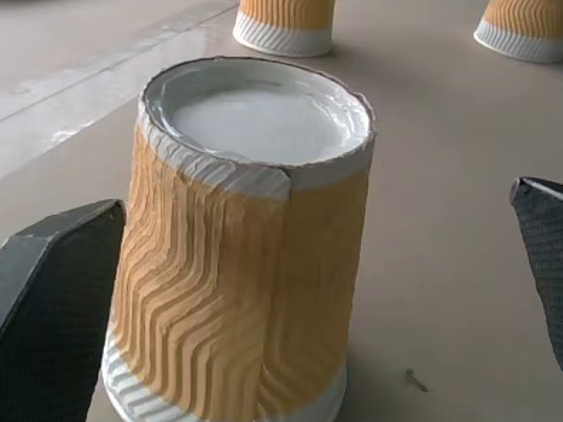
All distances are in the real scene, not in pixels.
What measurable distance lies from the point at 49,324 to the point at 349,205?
7.1cm

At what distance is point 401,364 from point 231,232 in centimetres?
8.4

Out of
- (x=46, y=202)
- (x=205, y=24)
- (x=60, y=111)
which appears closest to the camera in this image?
(x=46, y=202)

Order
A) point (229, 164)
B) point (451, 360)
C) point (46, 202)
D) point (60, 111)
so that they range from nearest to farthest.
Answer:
point (229, 164), point (451, 360), point (46, 202), point (60, 111)

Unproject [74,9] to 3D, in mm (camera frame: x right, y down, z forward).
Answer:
(-146, -143, 388)

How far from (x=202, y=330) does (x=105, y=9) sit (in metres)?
0.338

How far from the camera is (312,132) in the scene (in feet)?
0.430

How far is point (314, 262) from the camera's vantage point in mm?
123

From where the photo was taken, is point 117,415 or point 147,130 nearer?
point 147,130

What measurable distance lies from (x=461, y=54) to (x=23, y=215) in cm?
34.7

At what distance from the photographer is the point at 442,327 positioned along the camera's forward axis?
18.6 cm

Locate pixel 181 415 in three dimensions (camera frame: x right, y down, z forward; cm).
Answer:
(-2.4, 4.9, 13.8)

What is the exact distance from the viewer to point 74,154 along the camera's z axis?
0.239m

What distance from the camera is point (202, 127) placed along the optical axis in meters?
0.124

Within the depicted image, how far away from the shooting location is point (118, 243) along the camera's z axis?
0.333ft

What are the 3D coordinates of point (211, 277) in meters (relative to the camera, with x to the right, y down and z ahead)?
(-0.015, 0.014, 0.120)

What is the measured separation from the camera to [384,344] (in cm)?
17.7

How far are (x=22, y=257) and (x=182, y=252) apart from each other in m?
0.050

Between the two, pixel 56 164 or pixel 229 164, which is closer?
pixel 229 164

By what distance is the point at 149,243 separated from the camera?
125 mm

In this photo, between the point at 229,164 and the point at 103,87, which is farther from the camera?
the point at 103,87

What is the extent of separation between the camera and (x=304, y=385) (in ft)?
0.457

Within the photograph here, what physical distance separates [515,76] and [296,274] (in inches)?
13.70
